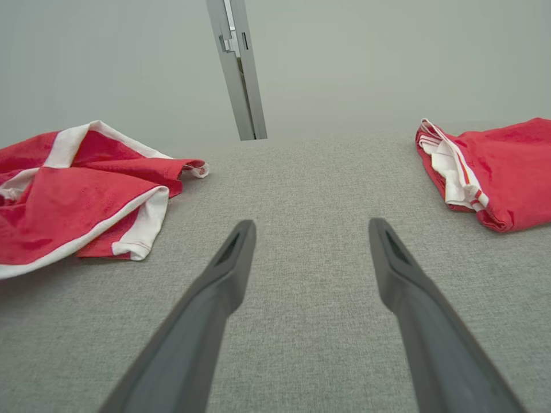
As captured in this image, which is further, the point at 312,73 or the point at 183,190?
the point at 312,73

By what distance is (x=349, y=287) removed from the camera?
20.2 centimetres

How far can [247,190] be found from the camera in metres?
0.319

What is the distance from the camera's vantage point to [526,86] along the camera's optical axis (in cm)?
61.8

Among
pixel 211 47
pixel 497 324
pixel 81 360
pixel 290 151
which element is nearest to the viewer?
pixel 497 324

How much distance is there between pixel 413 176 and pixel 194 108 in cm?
61.9

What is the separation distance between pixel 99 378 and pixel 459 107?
0.833 meters

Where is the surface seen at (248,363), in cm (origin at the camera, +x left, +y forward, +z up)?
(1.6, 17.6, -9.7)

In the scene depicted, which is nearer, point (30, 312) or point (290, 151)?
point (30, 312)

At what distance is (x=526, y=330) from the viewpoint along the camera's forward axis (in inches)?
6.30

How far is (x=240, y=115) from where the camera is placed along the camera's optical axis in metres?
0.753

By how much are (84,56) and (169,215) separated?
0.646 metres

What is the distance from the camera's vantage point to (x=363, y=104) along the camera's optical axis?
695 millimetres

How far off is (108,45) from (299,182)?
65.0 centimetres

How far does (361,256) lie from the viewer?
22.2 cm

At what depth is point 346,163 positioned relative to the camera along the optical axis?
0.342m

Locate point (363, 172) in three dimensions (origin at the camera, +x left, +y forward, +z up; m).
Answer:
(-0.102, 0.320, 0.039)

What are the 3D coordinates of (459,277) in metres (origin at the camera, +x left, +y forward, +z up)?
(-0.134, 0.194, -0.052)

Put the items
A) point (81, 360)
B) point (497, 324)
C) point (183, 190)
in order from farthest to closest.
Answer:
point (183, 190) → point (81, 360) → point (497, 324)

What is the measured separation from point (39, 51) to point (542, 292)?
1.020 metres

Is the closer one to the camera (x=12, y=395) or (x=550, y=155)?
(x=12, y=395)

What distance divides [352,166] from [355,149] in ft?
0.162

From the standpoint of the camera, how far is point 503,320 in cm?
16.6
